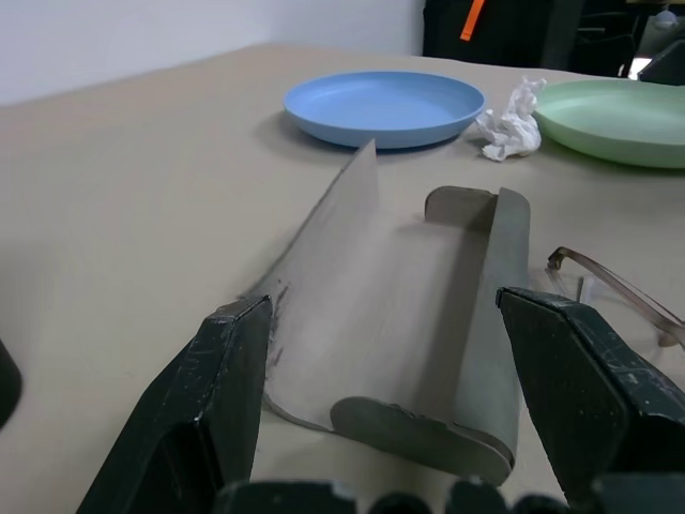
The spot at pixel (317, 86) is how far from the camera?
44.8 cm.

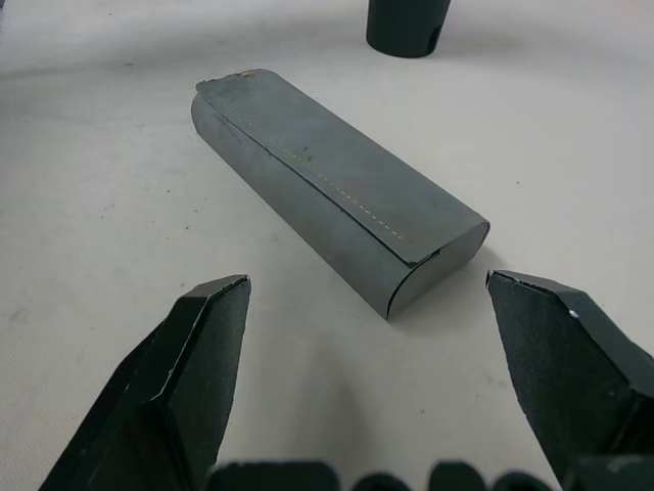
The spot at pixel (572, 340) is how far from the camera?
7.0 cm.

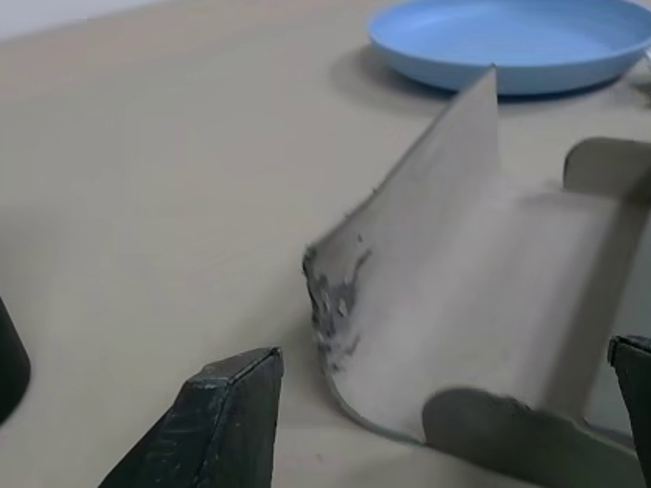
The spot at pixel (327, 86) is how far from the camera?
39.0 cm.

